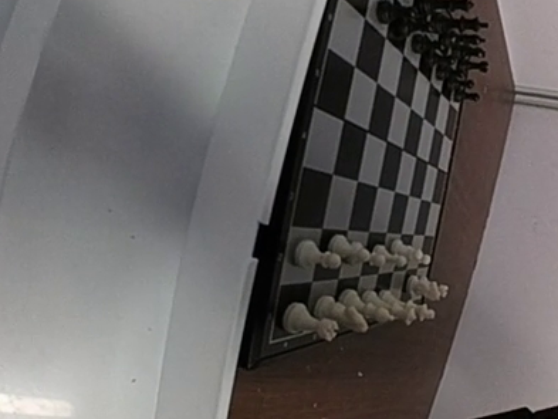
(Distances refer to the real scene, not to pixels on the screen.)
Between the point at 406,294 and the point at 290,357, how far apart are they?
0.156 metres

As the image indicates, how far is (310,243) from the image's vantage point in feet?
0.858

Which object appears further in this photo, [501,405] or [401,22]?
[501,405]

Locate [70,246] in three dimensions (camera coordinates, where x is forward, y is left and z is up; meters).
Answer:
(0.160, 0.075, -0.013)

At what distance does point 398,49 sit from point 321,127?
0.346 ft

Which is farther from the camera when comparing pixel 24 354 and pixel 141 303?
pixel 141 303

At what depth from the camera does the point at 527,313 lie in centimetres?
71.6

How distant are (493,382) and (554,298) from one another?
0.177 metres

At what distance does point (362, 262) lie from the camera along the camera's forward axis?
299 mm

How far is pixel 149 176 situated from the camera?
184 mm

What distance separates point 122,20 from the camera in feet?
0.516

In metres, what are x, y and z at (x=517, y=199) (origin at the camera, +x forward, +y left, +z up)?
(0.787, -0.429, 0.020)

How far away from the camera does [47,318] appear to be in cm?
15.6

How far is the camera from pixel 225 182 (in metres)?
0.197

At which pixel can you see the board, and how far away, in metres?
(364, 135), 0.293 metres

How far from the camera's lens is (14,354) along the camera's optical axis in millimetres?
145

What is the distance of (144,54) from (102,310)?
0.320 feet

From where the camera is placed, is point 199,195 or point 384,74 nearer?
point 199,195
